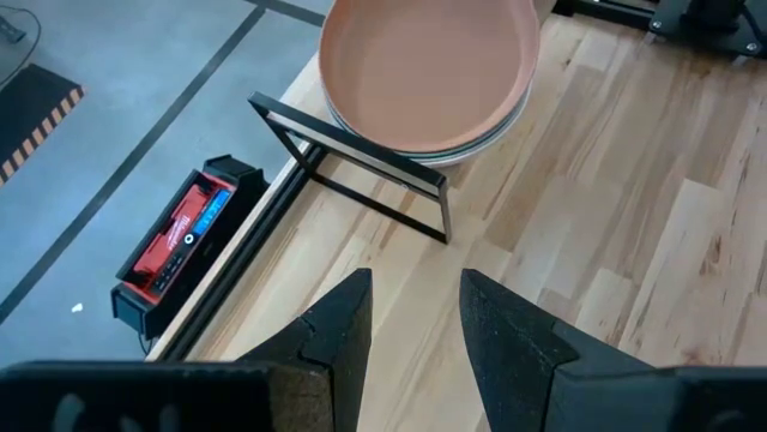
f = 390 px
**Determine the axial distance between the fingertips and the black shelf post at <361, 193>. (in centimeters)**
39.1

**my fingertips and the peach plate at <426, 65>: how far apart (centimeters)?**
28.8

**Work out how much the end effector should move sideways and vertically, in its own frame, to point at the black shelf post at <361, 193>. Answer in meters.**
left 0.044 / down 0.086

